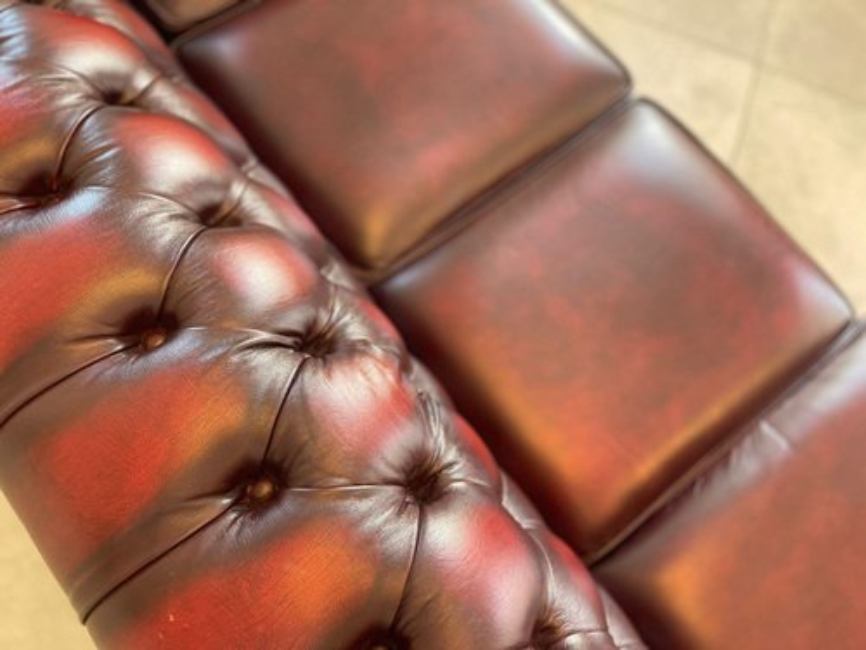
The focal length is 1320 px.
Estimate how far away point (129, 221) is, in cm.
151.7
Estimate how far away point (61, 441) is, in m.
1.447
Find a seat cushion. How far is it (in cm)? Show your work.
Location: (615, 319)
Endpoints: (470, 416), (768, 219)
Apparent span = sqrt((768 - 470)^2 + (416 - 219)^2) = 357 px
Physical span ≈ 50.0 cm
Distance from the camera = focal length * physical span / apparent span = 1320 * 50.0 / 357 = 184.9 cm
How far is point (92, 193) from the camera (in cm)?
152.8
